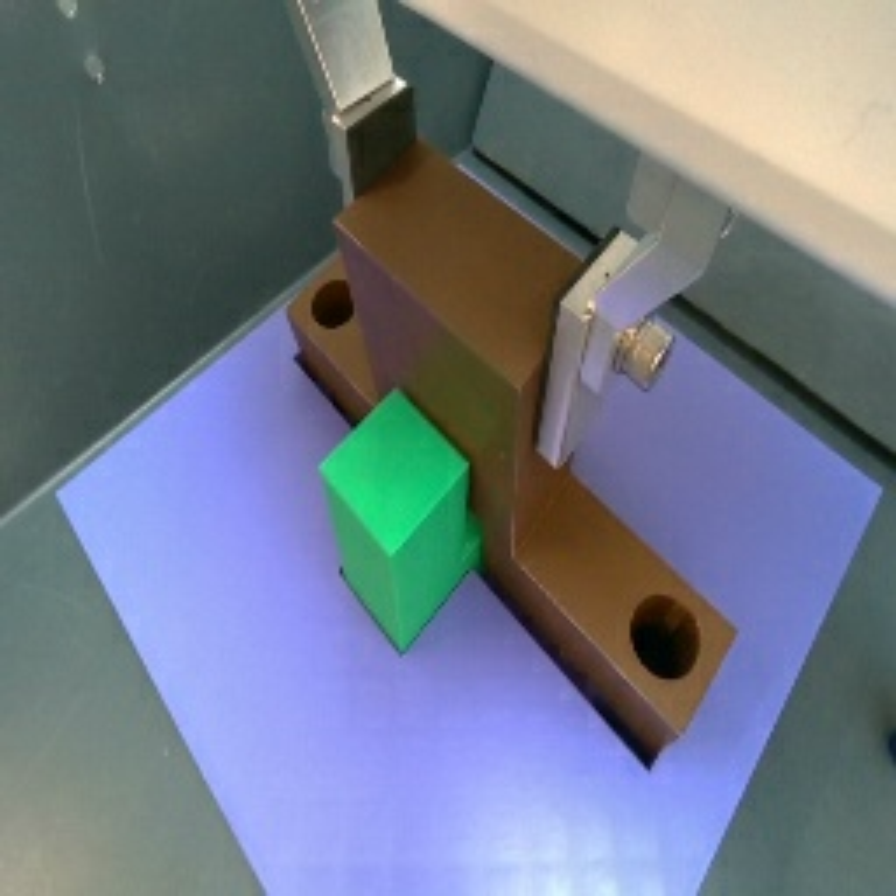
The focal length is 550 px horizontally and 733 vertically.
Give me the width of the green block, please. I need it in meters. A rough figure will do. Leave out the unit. 0.06
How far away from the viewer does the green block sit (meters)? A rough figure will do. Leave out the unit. 0.15
